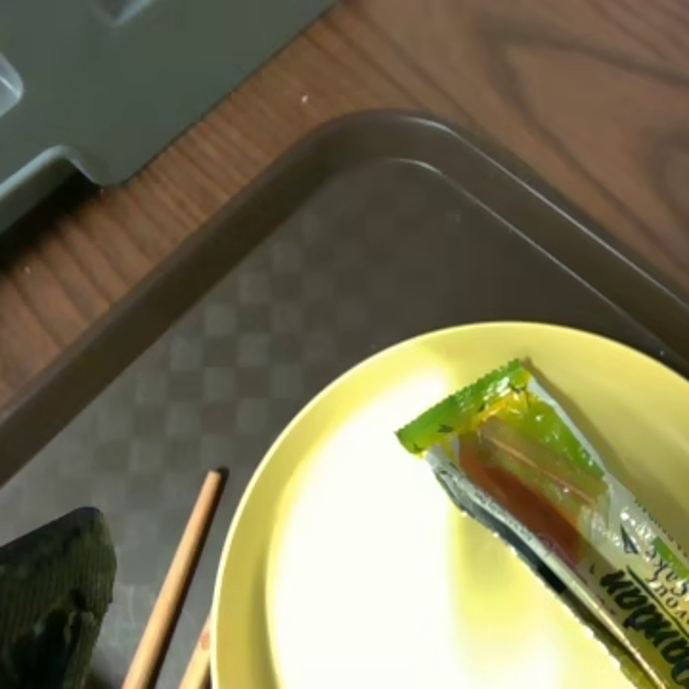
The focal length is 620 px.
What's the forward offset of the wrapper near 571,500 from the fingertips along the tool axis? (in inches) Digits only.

3.4

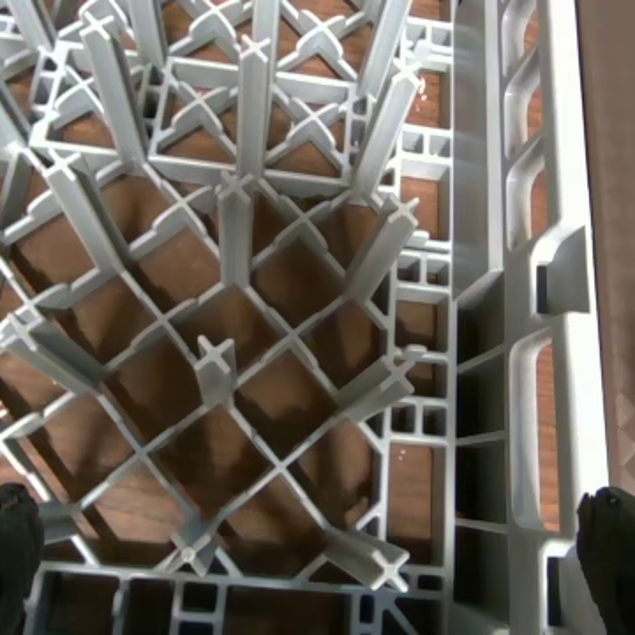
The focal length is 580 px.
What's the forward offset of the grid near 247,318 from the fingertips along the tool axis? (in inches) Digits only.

6.3

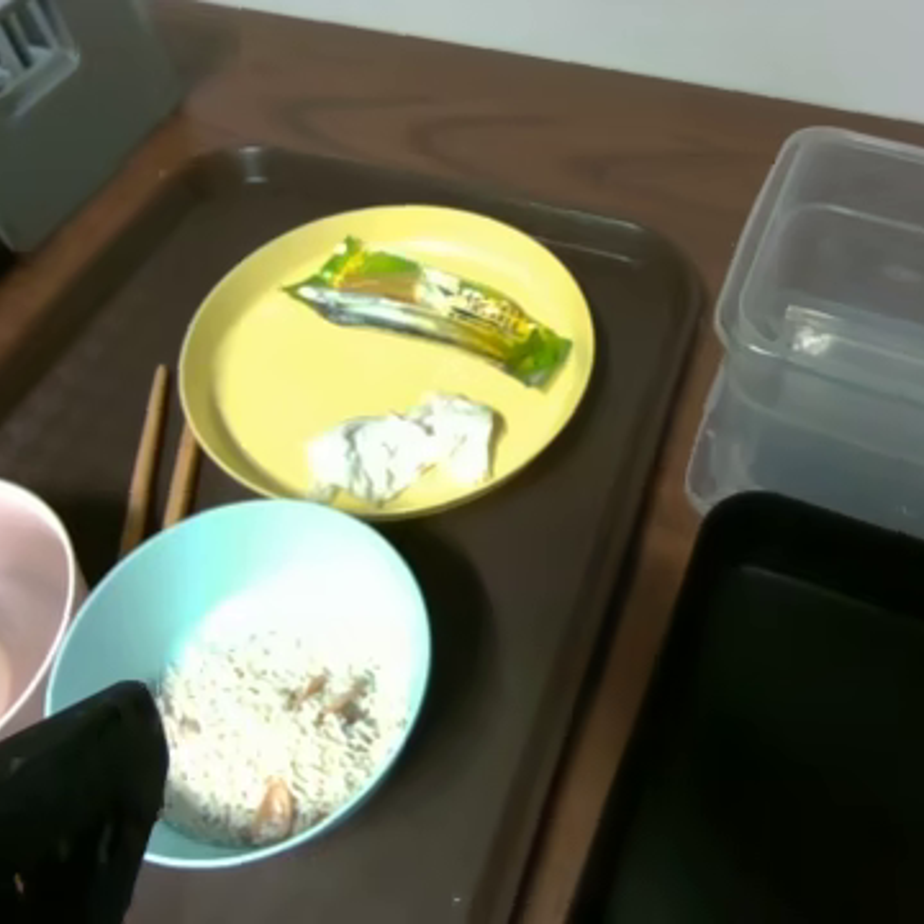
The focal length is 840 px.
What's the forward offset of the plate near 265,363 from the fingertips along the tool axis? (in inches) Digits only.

11.6

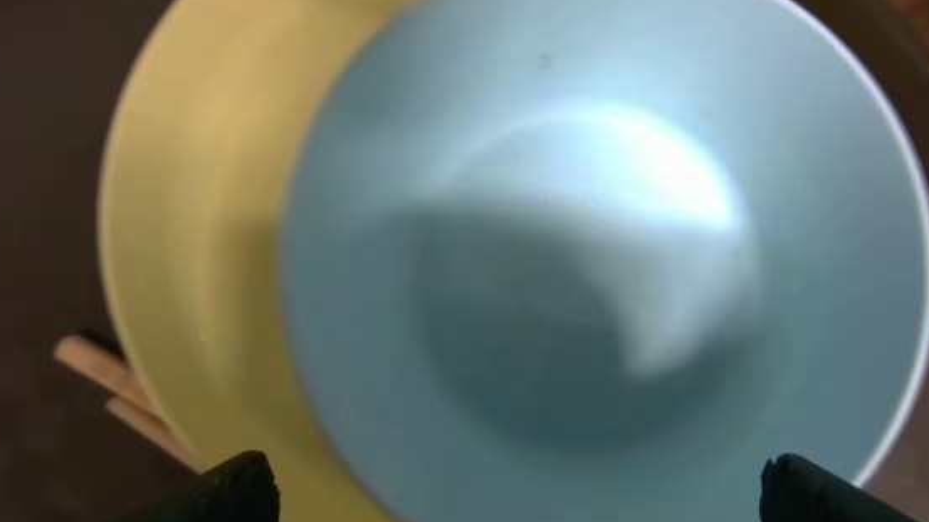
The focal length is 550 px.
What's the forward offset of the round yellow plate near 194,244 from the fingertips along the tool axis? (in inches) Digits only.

2.7

